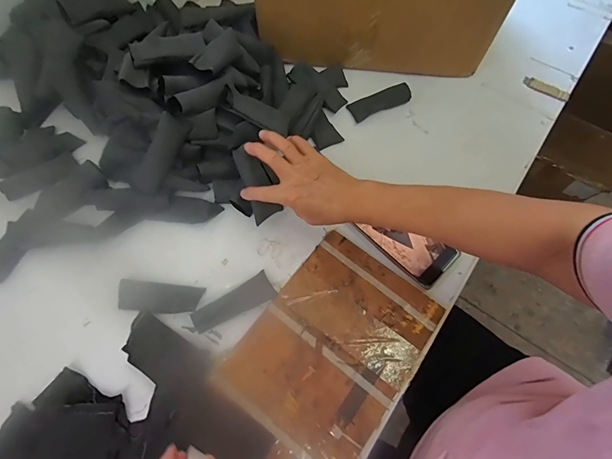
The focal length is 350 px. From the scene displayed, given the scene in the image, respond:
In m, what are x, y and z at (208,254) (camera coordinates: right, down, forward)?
(-0.135, 0.034, 0.482)

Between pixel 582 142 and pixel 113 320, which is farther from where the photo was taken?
pixel 582 142

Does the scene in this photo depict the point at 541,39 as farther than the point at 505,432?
Yes

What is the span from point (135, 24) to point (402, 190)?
0.52m

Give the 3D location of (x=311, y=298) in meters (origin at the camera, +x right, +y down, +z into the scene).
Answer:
(0.007, 0.087, 0.446)

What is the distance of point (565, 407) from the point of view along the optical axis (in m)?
0.28

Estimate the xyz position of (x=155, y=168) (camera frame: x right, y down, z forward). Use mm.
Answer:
(-201, -82, 462)

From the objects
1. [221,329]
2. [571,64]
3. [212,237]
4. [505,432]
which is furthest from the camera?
[571,64]

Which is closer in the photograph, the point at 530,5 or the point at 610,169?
the point at 530,5

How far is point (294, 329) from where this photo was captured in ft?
1.42

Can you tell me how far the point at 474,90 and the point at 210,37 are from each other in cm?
45.3

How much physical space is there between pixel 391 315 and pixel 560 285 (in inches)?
7.16

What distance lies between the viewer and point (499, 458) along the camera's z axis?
29.1 cm

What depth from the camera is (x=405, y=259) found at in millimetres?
472

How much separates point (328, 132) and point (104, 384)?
18.33 inches

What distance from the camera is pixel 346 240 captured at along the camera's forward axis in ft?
1.59

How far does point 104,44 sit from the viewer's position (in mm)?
532

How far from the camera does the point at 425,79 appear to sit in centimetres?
60.1

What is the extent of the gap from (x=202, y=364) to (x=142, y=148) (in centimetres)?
30.4

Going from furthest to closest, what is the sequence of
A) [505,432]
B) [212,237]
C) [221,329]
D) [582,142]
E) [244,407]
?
1. [582,142]
2. [212,237]
3. [221,329]
4. [244,407]
5. [505,432]

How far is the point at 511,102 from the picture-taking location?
612 millimetres

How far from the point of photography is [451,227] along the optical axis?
0.35 m

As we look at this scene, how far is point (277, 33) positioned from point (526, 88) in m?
0.45
